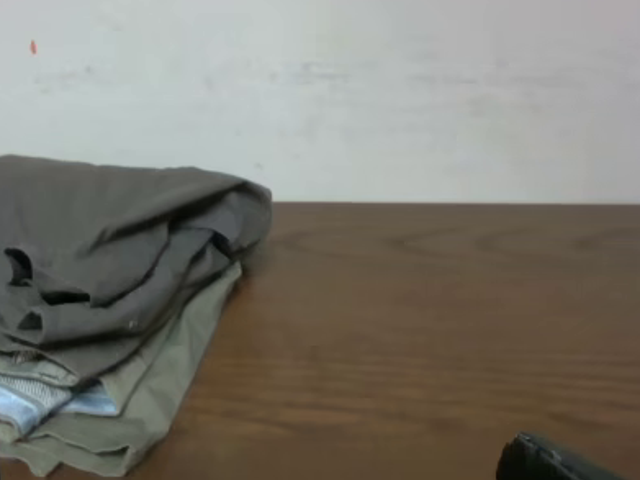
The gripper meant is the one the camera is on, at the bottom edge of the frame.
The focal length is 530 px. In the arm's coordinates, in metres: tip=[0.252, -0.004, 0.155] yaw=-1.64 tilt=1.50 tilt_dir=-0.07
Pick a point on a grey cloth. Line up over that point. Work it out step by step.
Grey cloth: pixel (35, 256)
Spot straight below the gripper: below the picture
Error right in the picture ≈ -0.120 m
Error up in the picture ≈ 0.199 m
Picture right, in the arm's axes = (cos(yaw), sin(yaw)) = (cos(-1.64), sin(-1.64)) = (-0.069, -0.998)
Picture up, in the arm's axes = (-sin(yaw), cos(yaw)) = (0.998, -0.069)
Move = error right * picture right + error up * picture up = -0.120 * (-0.069, -0.998) + 0.199 * (0.998, -0.069) = (0.207, 0.106) m
Goal = tip + move = (0.252, -0.004) + (0.207, 0.106) = (0.459, 0.102) m
Distance to move = sqrt(0.207^2 + 0.106^2) = 0.233 m
Lined up before moving (within 0.02 m)? 0.233 >= 0.02, so no
